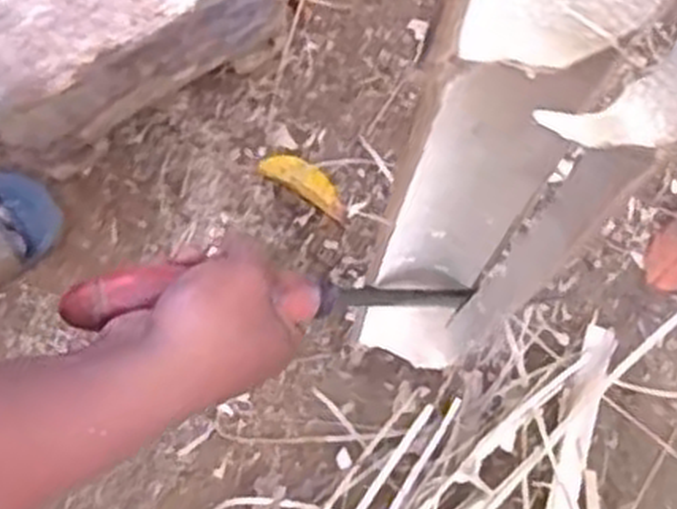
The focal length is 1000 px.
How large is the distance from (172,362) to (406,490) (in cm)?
39.8

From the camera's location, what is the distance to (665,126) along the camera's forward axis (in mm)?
306

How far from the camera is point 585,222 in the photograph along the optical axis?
413mm

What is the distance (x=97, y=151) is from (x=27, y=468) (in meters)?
0.557

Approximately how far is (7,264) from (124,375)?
1.594ft

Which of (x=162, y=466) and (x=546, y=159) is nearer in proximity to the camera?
(x=546, y=159)

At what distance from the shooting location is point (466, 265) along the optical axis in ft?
1.953

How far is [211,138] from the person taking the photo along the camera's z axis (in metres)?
0.917

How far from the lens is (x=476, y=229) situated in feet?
1.742

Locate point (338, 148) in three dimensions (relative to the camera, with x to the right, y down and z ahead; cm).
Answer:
(0.0, -9.7, 91.4)

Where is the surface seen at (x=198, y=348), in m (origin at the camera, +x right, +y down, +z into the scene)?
(-0.064, 0.043, 0.457)

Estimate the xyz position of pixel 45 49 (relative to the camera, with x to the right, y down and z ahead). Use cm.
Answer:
(-23.6, -16.4, 80.4)

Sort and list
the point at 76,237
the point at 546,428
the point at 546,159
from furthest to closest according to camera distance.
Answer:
the point at 76,237
the point at 546,428
the point at 546,159

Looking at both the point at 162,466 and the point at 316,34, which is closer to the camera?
the point at 162,466

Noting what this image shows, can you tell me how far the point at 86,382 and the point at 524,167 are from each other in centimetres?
21.1

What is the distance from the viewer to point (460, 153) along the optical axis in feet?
1.494

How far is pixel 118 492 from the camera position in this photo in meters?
0.837

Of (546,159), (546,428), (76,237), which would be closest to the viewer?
(546,159)

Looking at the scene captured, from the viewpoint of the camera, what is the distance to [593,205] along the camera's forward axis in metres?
0.398

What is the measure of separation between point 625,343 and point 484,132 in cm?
46.6

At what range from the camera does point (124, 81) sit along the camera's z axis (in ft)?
2.715

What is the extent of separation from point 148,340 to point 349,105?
51.8 cm
